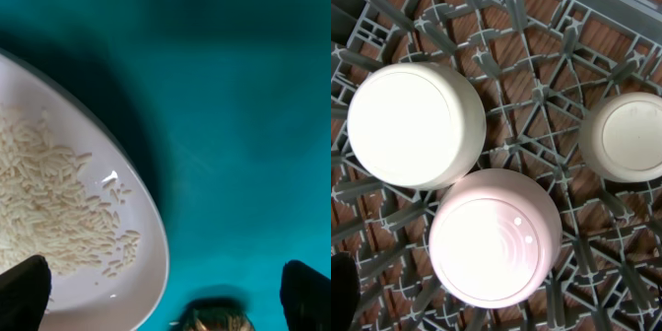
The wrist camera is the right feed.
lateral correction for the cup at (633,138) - Right.
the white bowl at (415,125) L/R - Left.
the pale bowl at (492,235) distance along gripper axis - 12.4 cm.
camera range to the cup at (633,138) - 20.3 cm.
